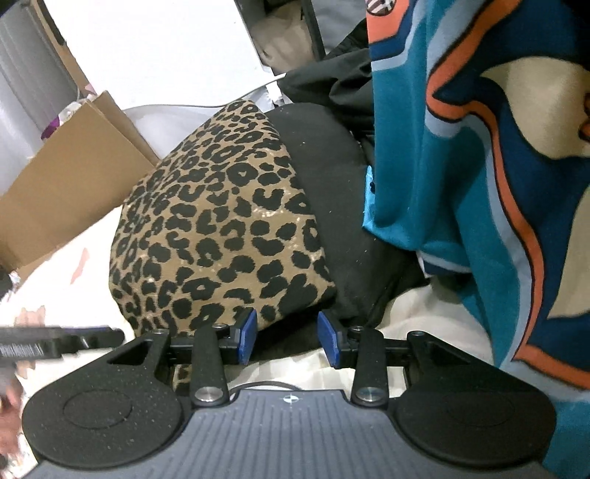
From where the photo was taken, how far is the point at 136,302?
201 millimetres

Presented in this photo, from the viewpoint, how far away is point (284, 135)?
0.28 meters

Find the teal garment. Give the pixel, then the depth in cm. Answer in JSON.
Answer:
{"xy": [461, 184], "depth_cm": 10.8}

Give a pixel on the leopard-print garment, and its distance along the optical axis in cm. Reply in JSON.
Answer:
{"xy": [221, 228], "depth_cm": 20.3}

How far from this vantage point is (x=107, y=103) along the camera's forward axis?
10.83 inches

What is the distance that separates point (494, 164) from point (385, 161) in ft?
0.25

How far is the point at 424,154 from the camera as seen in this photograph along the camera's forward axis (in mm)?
109

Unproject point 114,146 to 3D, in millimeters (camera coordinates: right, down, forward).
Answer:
(-258, -152, 311)

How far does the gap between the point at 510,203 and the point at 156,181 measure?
309 mm

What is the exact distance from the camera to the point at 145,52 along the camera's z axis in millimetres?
255

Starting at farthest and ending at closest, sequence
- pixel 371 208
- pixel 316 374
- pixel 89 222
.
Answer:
pixel 89 222, pixel 371 208, pixel 316 374

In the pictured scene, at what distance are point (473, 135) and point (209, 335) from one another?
0.12 meters

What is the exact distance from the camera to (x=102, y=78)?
0.26 m

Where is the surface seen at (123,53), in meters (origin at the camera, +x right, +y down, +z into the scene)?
(-0.234, -0.271, 0.245)

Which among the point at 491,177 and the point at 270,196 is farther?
the point at 270,196

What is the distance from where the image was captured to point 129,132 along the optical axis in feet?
1.04

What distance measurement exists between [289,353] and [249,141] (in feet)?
0.66

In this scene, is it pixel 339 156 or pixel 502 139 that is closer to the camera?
pixel 502 139

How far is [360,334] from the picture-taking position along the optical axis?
9.1 cm
